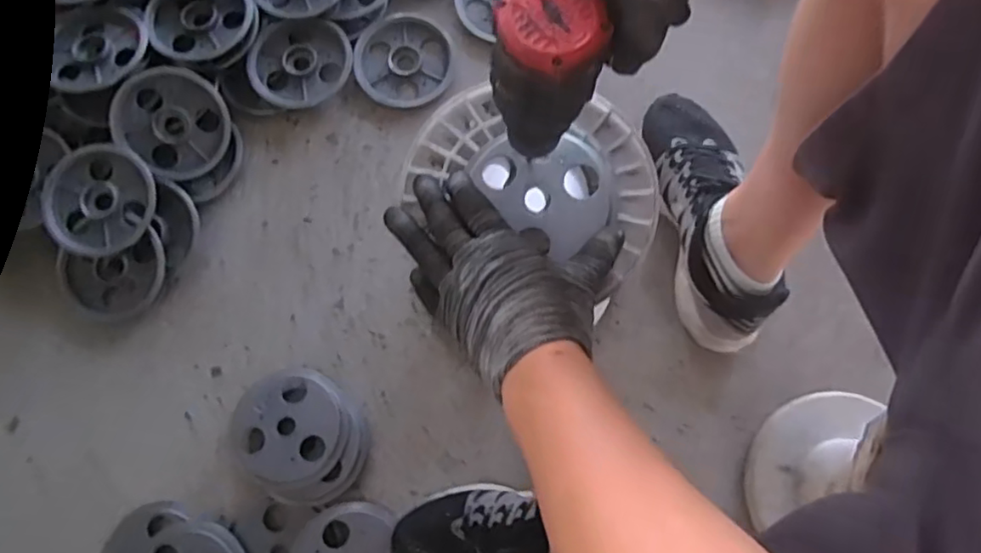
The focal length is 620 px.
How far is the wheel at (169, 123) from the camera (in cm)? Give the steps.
Opposite edges: (108, 123), (231, 123)
Physical span ≈ 14.3 cm
Span in pixels = 231 - 108 = 123 px
Depth = focal length · physical span / span in pixels = 620 · 14.3 / 123 = 72.1 cm
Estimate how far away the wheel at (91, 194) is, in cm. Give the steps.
Opposite edges: (41, 200), (156, 200)
Physical span ≈ 13.0 cm
Span in pixels = 156 - 41 = 115 px
Depth = focal length · physical span / span in pixels = 620 · 13.0 / 115 = 70.1 cm
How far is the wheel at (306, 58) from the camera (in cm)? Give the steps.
Opposite edges: (246, 63), (352, 63)
Physical span ≈ 13.0 cm
Span in pixels = 352 - 246 = 106 px
Depth = focal length · physical span / span in pixels = 620 · 13.0 / 106 = 76.0 cm
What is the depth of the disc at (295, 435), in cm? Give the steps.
Opposite edges: (286, 370), (286, 488)
Physical span ≈ 12.4 cm
Span in pixels = 488 - 370 = 118 px
Depth = focal length · physical span / span in pixels = 620 · 12.4 / 118 = 65.2 cm
